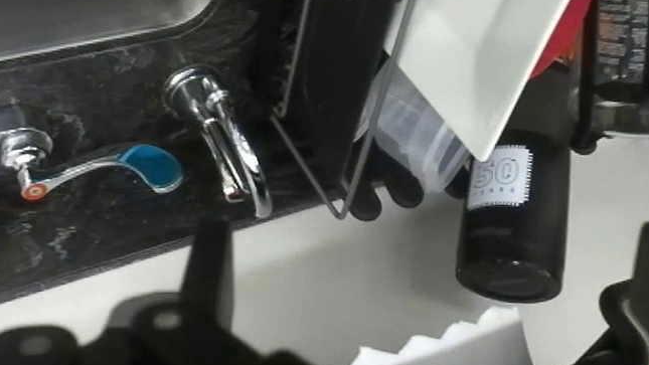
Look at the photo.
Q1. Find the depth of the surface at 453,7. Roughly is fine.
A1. About 15 inches.

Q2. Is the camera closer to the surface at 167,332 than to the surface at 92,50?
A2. Yes.

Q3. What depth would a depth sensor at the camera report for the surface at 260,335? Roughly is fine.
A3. About 23 inches.

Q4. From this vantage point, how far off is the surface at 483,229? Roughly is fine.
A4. About 21 inches.

